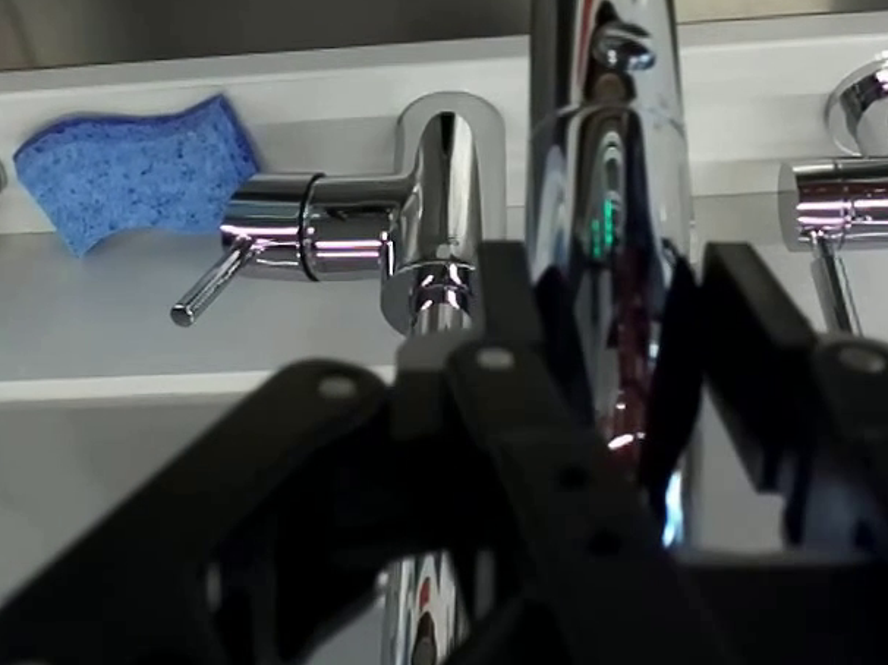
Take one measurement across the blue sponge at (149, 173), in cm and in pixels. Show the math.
Physical size ~ 11.1 cm
Edge pixels: (31, 194), (253, 155)
Size in pixels = sqrt((253 - 31)**2 + (194 - 155)**2) = 225 px
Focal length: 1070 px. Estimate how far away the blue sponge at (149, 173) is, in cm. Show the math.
Distance from the camera = focal length * physical size / size in pixels = 1070 * 11.1 / 225 = 52.8 cm
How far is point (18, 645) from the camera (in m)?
0.083
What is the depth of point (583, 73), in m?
0.195
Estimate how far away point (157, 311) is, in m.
0.526
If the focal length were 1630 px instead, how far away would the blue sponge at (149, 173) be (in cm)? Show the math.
Distance from the camera = focal length * physical size / size in pixels = 1630 * 11.1 / 225 = 80.4 cm
